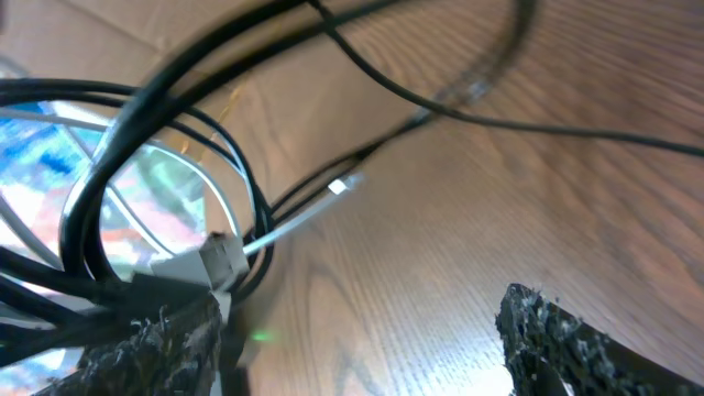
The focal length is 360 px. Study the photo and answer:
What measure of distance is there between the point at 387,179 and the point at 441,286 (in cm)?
12.6

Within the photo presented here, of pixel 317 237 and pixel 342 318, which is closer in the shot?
pixel 342 318

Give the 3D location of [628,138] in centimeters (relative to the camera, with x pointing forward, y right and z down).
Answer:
(21.3, 16.9, -3.5)

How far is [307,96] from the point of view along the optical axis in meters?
0.565

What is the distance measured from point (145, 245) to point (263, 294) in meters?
0.737

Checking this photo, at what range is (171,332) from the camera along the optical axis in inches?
2.85

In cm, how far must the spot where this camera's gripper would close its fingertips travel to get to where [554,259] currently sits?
18.1

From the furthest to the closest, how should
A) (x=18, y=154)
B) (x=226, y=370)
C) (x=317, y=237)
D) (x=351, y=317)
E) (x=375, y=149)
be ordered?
(x=18, y=154), (x=226, y=370), (x=317, y=237), (x=375, y=149), (x=351, y=317)

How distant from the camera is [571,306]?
20.7cm

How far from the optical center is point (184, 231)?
1.025 metres

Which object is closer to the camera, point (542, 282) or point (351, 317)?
point (542, 282)

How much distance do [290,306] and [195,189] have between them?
671mm

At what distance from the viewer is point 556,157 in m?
0.242

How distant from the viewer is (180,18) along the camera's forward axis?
71.5 centimetres

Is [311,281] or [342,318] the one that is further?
[311,281]

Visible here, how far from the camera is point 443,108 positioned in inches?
13.21

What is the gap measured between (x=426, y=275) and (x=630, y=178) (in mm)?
150

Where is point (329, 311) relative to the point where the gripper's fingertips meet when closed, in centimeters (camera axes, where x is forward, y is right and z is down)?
(26.4, -1.9, 8.1)

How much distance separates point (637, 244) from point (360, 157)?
10.55 inches

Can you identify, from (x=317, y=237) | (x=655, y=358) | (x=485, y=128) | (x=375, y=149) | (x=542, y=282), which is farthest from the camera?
(x=317, y=237)

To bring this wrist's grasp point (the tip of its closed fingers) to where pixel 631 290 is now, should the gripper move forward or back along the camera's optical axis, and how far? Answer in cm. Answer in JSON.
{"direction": "forward", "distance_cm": 9.3}

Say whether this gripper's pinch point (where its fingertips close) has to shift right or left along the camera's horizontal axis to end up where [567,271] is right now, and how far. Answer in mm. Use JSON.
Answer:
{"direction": "right", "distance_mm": 132}

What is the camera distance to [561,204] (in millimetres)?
229

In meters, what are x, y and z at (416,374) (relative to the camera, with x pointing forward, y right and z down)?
(0.264, 0.050, 0.133)

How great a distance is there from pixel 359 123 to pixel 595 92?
24.8 cm

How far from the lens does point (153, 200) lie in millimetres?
955

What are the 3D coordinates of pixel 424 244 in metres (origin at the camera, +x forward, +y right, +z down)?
(0.300, 0.063, 0.041)
